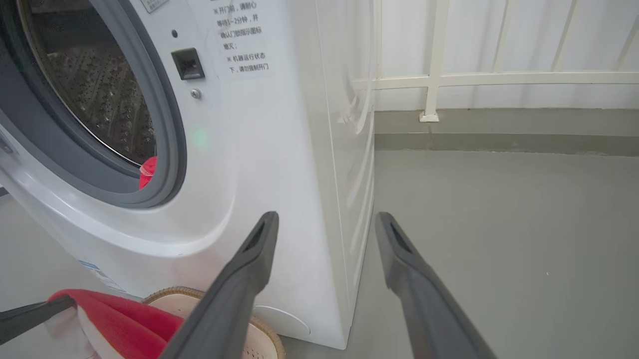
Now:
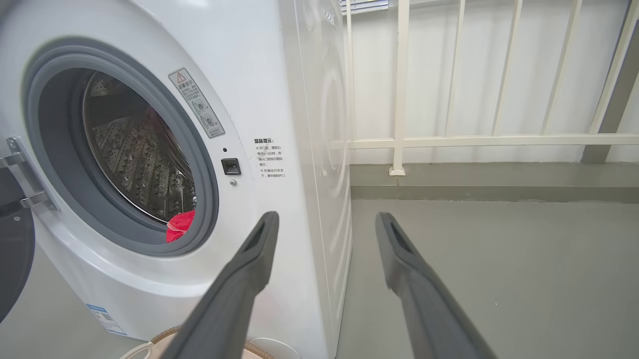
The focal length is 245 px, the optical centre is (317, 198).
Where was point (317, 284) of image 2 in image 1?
[328, 249]
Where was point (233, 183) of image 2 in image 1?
[197, 95]
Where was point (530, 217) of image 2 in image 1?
[590, 173]
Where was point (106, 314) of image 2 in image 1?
[100, 271]
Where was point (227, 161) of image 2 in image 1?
[182, 55]
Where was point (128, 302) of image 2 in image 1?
[114, 260]
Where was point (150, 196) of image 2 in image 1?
[136, 141]
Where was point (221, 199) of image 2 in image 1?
[186, 125]
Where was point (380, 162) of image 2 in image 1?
[409, 108]
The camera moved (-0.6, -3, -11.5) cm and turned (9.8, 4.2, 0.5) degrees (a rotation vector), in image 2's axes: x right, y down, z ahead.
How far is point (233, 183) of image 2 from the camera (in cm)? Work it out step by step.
In image 1: (197, 95)
Lens distortion: small
Corrected for the turn = (197, 95) rotated by (-9.8, -4.2, -0.5) degrees = (181, 140)
Shift in x = 181 - 233 = -52 px
Pixels from centre = 181 - 317 = -136 px
Depth = (focal length · move right - pixels from centre · move ahead) / shift = (245 · (-0.6) - (-136) · (-11.5)) / (-52) = (-147 - 1564) / (-52) = -1711 / (-52) = 32.9 cm
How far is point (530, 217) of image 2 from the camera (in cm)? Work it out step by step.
In image 1: (590, 173)
Lens distortion: too large to triangulate
Estimated depth ≈ 91.4 cm
